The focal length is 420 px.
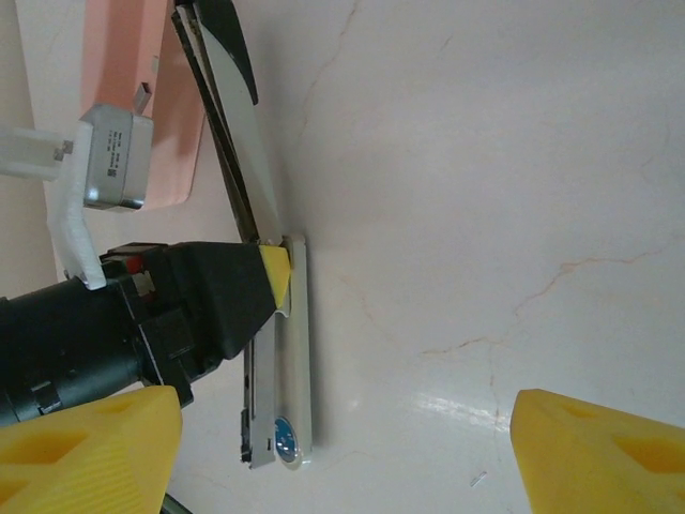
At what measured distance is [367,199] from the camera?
0.23 metres

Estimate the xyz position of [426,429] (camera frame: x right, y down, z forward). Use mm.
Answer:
(46, 92, 223)

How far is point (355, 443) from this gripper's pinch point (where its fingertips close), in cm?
18.4

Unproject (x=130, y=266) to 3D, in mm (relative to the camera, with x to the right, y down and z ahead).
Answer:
(-89, 4, 177)

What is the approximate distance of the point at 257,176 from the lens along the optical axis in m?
0.24

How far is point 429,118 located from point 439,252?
6.4 cm

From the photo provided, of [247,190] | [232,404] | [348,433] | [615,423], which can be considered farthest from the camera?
[232,404]

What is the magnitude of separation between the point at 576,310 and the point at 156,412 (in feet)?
0.51

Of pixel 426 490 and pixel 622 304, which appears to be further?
pixel 426 490

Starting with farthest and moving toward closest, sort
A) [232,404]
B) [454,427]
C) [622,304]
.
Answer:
[232,404]
[454,427]
[622,304]

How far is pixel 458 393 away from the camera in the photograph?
0.21m

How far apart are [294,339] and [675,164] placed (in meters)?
0.20

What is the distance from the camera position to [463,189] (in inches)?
7.57

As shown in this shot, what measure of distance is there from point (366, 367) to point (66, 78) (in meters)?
0.51

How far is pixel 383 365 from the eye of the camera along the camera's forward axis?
0.776 feet

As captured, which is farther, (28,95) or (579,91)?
(28,95)

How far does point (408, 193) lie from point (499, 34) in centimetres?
7.8

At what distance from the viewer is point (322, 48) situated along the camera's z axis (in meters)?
0.24

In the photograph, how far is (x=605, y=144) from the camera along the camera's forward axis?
0.505 feet

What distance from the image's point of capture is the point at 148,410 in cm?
8.0

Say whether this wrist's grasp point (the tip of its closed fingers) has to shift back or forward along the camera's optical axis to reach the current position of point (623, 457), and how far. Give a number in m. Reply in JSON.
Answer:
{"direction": "back", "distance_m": 0.031}

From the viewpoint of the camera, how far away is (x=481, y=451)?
0.666 ft

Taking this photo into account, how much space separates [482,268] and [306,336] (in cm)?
11.9

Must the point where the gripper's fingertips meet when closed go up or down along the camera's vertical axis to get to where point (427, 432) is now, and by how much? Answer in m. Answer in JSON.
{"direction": "down", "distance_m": 0.059}

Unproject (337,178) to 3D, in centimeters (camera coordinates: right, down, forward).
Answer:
(-0.2, -4.5, 24.1)

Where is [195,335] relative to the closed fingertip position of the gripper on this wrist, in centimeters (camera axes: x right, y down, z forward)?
(-6.7, 0.2, 9.7)

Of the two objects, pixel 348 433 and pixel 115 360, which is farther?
pixel 348 433
